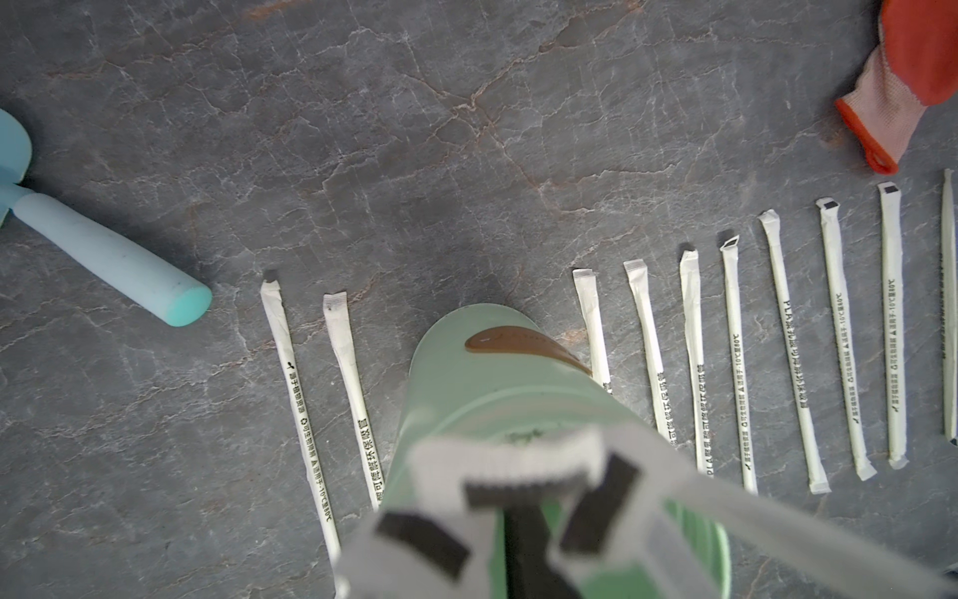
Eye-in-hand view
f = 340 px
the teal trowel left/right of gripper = Left.
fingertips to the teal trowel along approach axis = 4 in.
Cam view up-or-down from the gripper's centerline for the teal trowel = Up.
